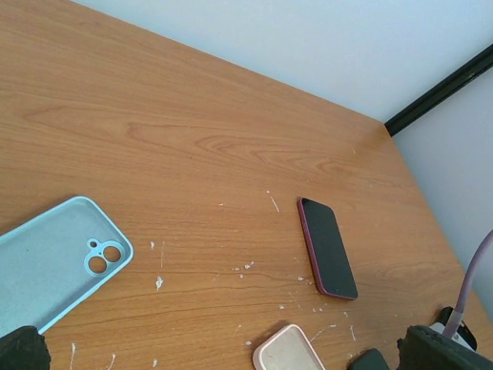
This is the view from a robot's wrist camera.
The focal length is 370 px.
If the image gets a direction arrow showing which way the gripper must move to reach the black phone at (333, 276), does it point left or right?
Right

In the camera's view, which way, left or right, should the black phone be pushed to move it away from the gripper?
Right

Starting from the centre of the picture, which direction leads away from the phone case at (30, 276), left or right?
Right

